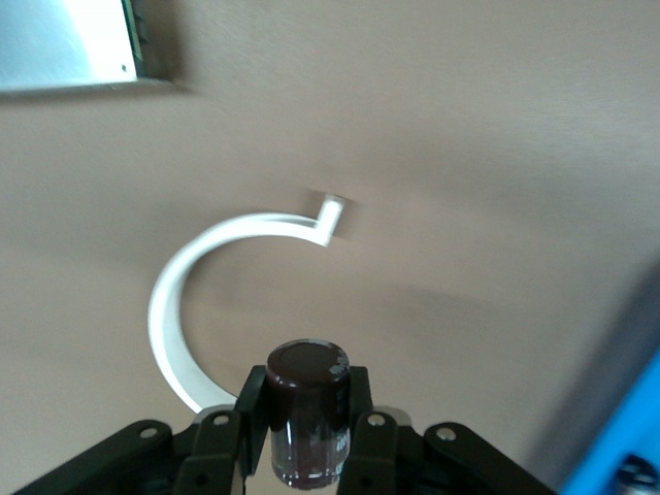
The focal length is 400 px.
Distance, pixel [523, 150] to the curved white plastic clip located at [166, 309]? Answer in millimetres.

236mm

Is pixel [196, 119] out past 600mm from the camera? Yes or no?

no

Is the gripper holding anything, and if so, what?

Yes, it is holding a small cylinder that is dark brown on top and clear lower down.

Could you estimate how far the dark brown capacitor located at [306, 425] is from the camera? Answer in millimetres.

138mm

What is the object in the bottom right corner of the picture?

It is a bright blue object, only partly in view, with something small and dark in front of it.

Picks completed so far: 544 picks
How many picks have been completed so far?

544 picks have been completed so far.

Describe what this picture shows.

A black gripper holds a small dark brown cylinder with a clear lower part above a beige surface, with a curved white piece behind it, a shiny metallic object at the top left and something blue at the bottom right.

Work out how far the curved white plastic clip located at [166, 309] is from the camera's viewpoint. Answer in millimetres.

256mm

